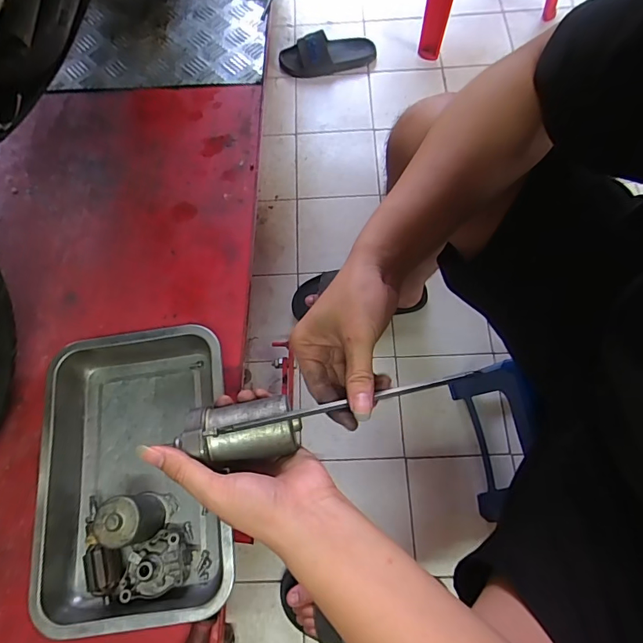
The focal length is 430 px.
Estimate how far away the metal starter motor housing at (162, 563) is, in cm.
46.7
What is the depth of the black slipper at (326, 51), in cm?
113.3
